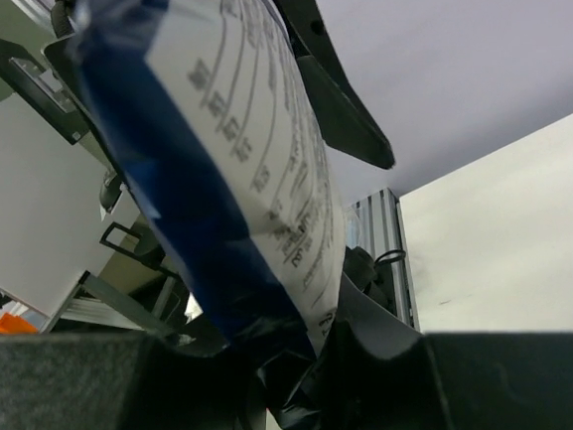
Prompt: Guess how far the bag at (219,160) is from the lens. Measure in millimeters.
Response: From the lens, the bag at (219,160) is about 59 mm away.

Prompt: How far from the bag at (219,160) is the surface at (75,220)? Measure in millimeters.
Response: Taking depth into account, the surface at (75,220) and the bag at (219,160) are 2607 mm apart.

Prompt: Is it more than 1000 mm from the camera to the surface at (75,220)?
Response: yes

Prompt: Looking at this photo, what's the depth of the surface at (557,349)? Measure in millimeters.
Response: The estimated depth of the surface at (557,349) from the camera is 32 mm.

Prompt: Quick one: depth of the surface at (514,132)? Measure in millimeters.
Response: From the look of it, the surface at (514,132) is 705 mm from the camera.

